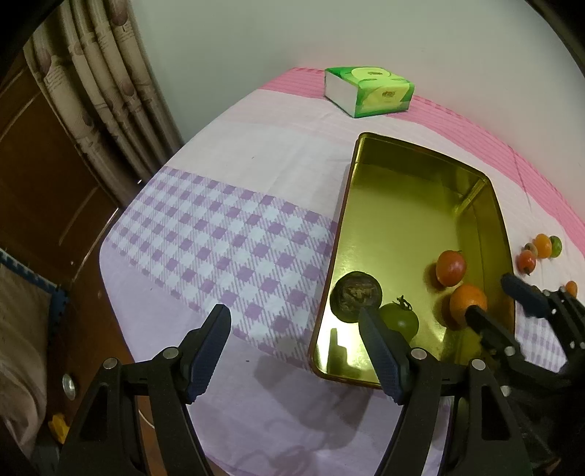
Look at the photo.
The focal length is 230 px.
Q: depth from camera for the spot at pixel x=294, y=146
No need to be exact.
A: Maybe 11 inches.
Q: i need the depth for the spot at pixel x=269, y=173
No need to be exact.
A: I'd estimate 10 inches.
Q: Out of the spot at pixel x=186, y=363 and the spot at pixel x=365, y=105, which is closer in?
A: The spot at pixel x=186, y=363 is nearer the lens.
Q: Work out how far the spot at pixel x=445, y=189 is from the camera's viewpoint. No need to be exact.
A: 9 inches.
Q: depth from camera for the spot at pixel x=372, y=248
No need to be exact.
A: 8 inches.
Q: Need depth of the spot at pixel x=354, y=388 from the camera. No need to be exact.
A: The camera is 6 inches from the spot at pixel x=354, y=388.
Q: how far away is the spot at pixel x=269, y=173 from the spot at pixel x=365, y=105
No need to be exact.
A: About 8 inches, straight-line.
